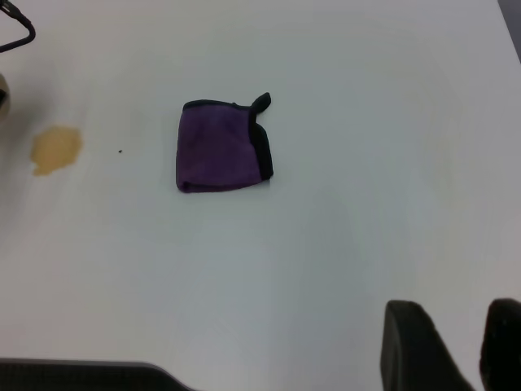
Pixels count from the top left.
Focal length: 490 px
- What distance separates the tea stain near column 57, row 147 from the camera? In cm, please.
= 59.6
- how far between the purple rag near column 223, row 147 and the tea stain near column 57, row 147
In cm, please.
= 20.0
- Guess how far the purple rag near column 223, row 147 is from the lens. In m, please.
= 0.577
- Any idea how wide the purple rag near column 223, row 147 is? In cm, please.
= 10.7
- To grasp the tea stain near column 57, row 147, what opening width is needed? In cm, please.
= 5.8
